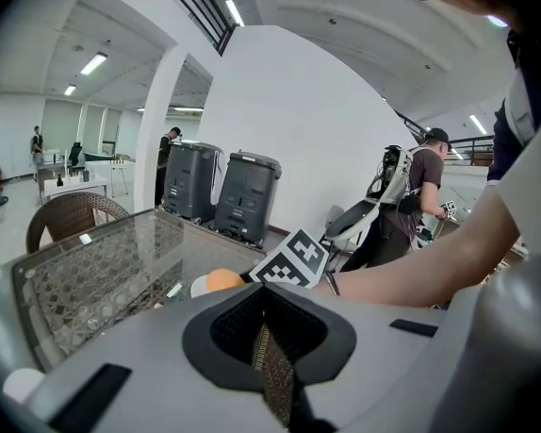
[request] From the camera's point of view, how much farther is the point at column 331, row 106 than the food at column 215, row 279?
(A) 0.38 m
(B) 0.72 m
(C) 1.35 m
[reply] C
[request] Which is further into the scene, the point at column 138, row 231 or the point at column 354, row 119?
(A) the point at column 354, row 119
(B) the point at column 138, row 231
[reply] A
[request] So how far away from us is the point at column 271, row 122 in this picture?
(A) 2.90 m
(B) 1.10 m
(C) 0.67 m
(D) 1.78 m
[reply] D
[request] how far away is the point at column 331, row 106 from the food at column 215, row 279
(A) 2.33 m
(B) 1.21 m
(C) 4.49 m
(D) 8.63 m
[reply] A
[request] distance from camera to the point at column 235, row 208?
(A) 1.45 m
(B) 0.67 m
[reply] A
[request] how far is it the point at column 271, row 122 to the point at column 341, row 128
(A) 0.97 m
(B) 1.96 m
[reply] A
[request] What's the distance from my viewpoint to the point at column 222, row 174?
(A) 1.90 m
(B) 1.07 m
[reply] A
